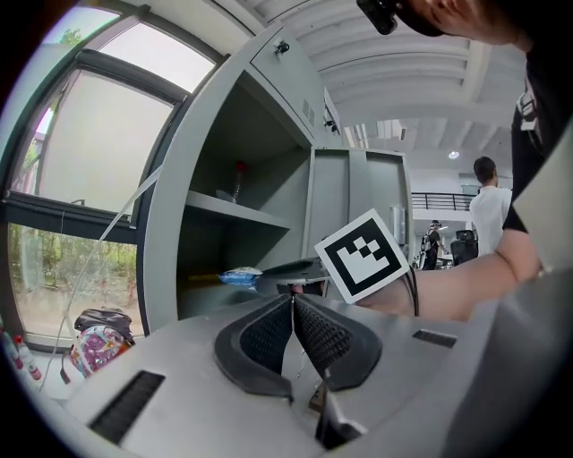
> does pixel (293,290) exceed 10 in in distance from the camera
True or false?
false
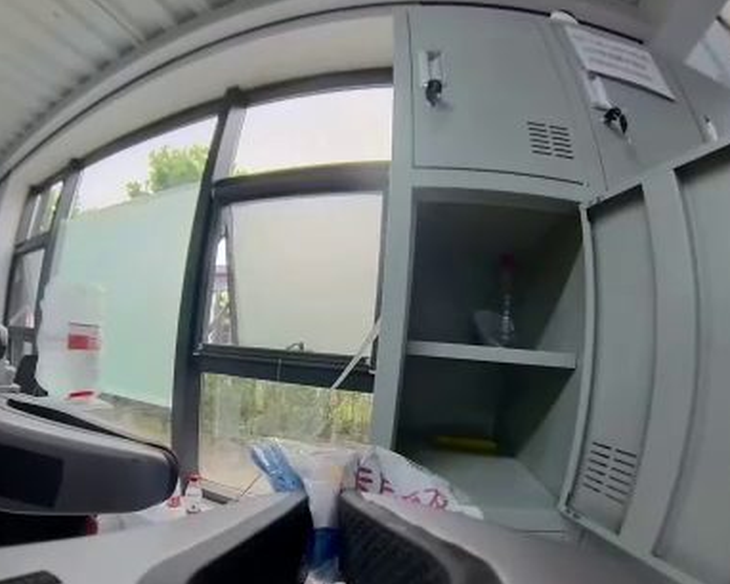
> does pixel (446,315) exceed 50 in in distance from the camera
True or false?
false
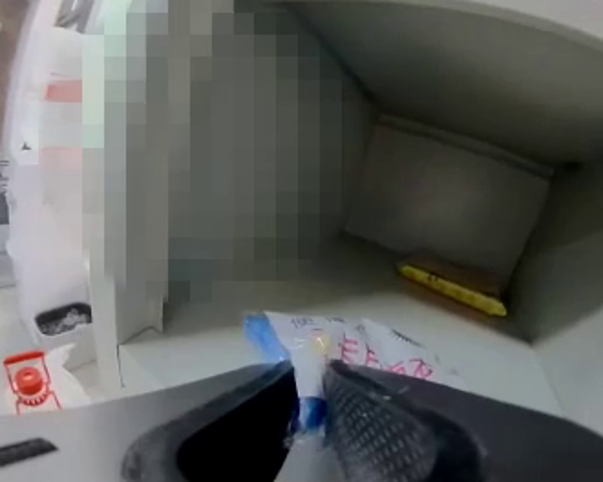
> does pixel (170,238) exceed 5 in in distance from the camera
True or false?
true
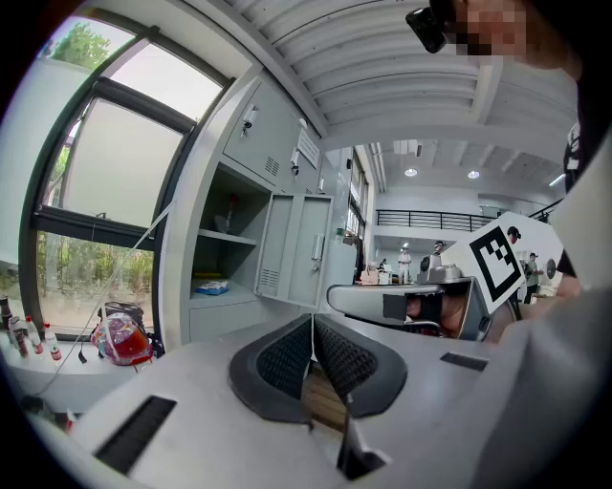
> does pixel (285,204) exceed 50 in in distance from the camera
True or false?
false
